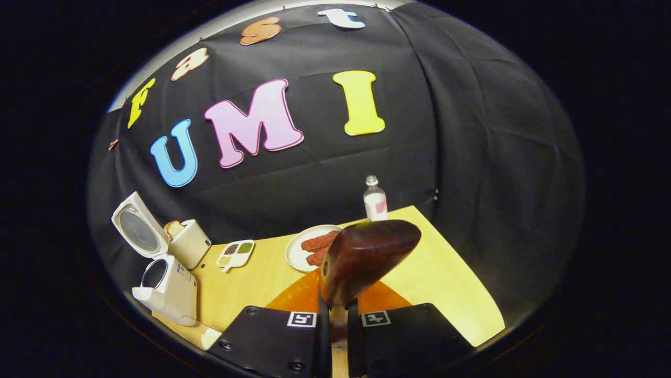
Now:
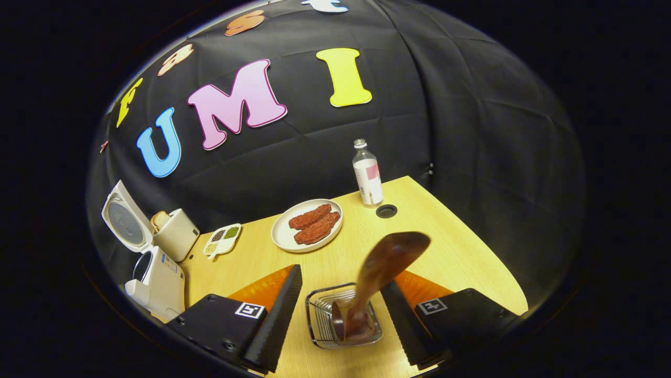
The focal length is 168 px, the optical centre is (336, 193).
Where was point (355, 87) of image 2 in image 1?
[370, 115]
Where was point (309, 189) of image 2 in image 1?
[319, 213]
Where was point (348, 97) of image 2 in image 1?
[362, 126]
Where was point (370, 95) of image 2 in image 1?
[383, 124]
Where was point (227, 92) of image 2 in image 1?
[245, 111]
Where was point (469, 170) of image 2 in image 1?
[472, 198]
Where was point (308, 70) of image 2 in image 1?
[325, 94]
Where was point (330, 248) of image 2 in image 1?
hidden
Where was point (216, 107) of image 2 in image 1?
[234, 126]
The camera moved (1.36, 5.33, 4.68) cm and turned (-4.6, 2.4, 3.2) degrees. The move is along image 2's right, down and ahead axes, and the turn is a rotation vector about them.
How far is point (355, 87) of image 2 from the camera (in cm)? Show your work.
In image 1: (370, 115)
Lens distortion: too large to triangulate
Estimated depth: about 50.4 cm
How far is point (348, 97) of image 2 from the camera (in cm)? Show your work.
In image 1: (362, 126)
Lens distortion: too large to triangulate
Estimated depth: about 51.9 cm
